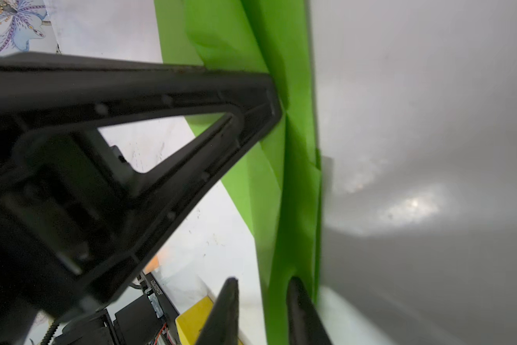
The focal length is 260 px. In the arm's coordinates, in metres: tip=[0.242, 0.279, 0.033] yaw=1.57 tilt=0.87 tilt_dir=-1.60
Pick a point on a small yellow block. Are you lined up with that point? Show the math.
Small yellow block: pixel (190, 323)
Where the gripper would land if it went straight down: (291, 264)
Gap right in the picture ≈ -0.081 m
Gap up in the picture ≈ -0.118 m
Picture right, in the arm's axes = (cos(yaw), sin(yaw)) = (cos(1.57), sin(1.57)) = (0.001, 1.000)
Picture up, in the arm's axes = (-sin(yaw), cos(yaw)) = (-1.000, 0.001)
Move = gap right × picture right + gap up × picture up = -0.081 × (0.001, 1.000) + (-0.118) × (-1.000, 0.001) = (0.118, -0.081) m
Target = tip + move = (0.242, 0.279) + (0.118, -0.081) = (0.360, 0.198) m
Length of the move = √(0.118² + (-0.081)²) = 0.143 m
Lined up (within 0.02 m)? 0.143 ≥ 0.02, so no
